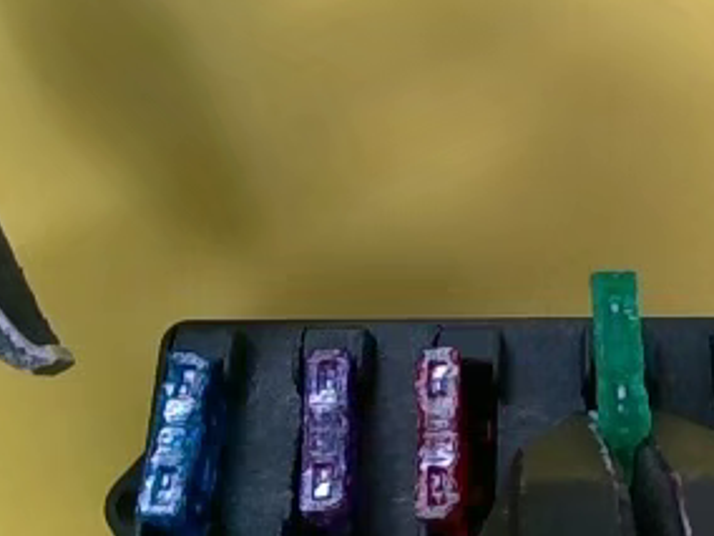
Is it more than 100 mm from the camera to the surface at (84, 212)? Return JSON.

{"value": true}

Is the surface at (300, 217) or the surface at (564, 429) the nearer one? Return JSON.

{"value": "surface at (564, 429)"}

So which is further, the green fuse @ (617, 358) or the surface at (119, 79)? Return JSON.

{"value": "surface at (119, 79)"}

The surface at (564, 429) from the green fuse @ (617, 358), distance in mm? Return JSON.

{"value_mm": 9}

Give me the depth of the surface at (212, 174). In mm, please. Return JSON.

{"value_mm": 163}

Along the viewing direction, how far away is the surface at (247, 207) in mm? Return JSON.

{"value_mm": 159}

